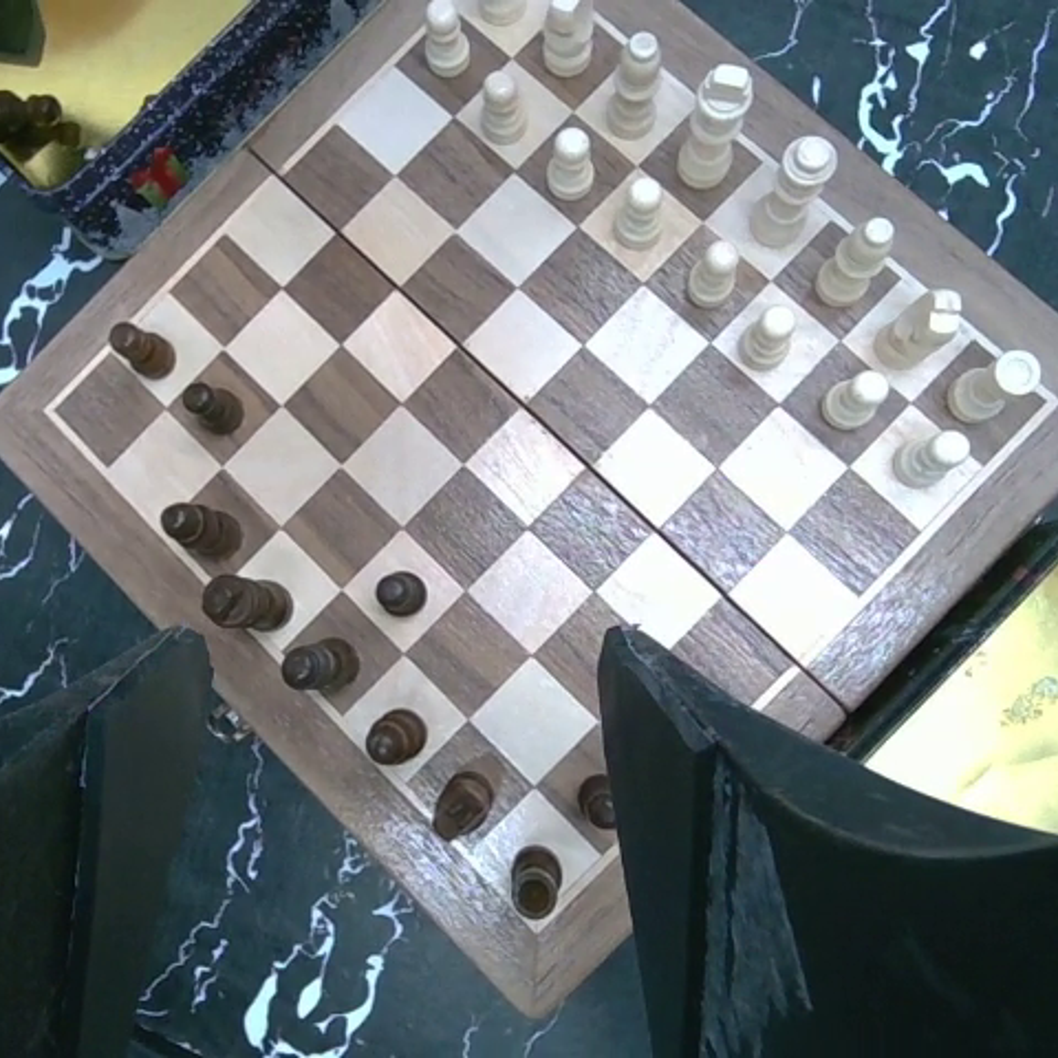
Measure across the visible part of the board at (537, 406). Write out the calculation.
Actual span ≈ 28.4 cm
Edges: (262, 131), (844, 712)
Apparent span = √((844 - 262)² + (712 - 131)²) = 822 px
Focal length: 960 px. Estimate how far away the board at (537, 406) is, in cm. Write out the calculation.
Depth = focal length × actual span / apparent span = 960 × 28.4 / 822 = 33.2 cm
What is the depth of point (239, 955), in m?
0.342
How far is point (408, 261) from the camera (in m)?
0.335
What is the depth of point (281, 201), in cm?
34.3
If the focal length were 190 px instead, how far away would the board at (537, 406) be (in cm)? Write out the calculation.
Depth = focal length × actual span / apparent span = 190 × 28.4 / 822 = 6.6 cm
